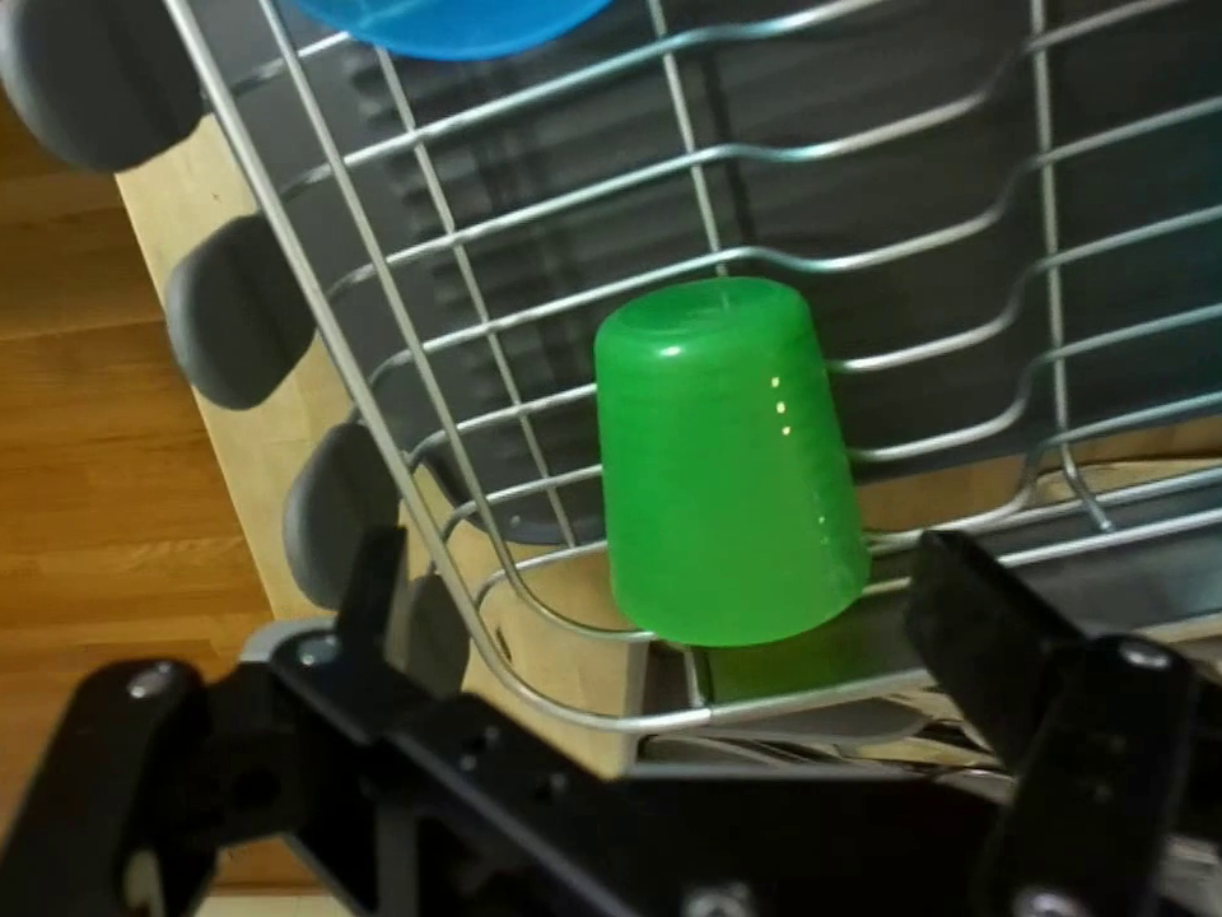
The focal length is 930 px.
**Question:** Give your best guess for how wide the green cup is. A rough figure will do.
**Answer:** 7 cm

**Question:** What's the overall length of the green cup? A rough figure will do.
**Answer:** 10 cm

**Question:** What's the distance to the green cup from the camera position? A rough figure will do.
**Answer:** 25 cm

